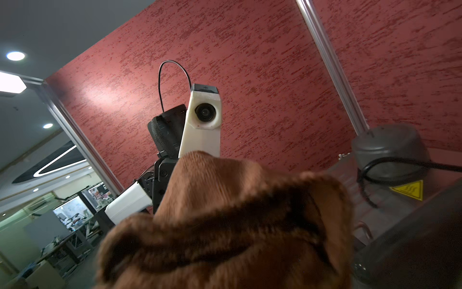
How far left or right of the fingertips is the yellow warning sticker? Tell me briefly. 217 mm to the right, more or less.
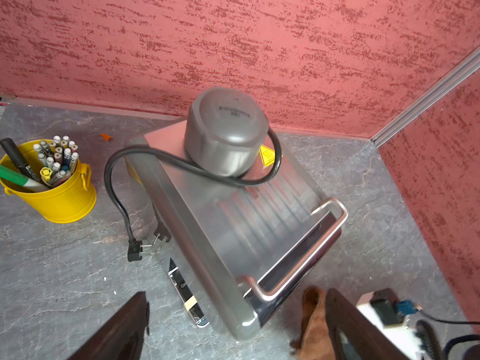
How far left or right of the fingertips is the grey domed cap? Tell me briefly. 7 mm to the left, more or less.
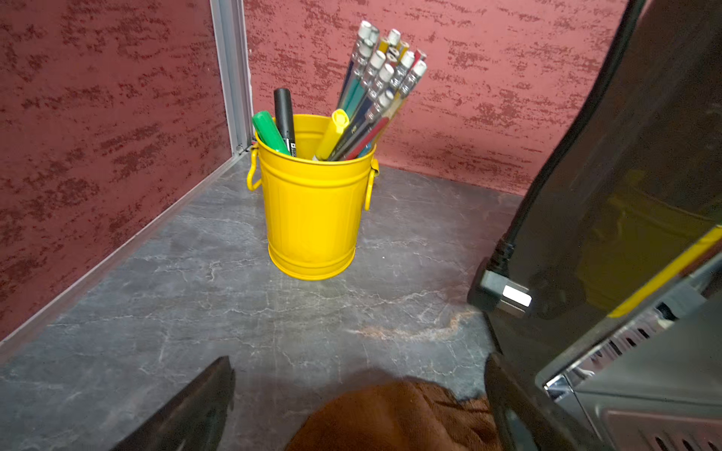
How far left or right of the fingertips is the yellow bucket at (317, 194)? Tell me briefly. 30 mm to the left, more or less.
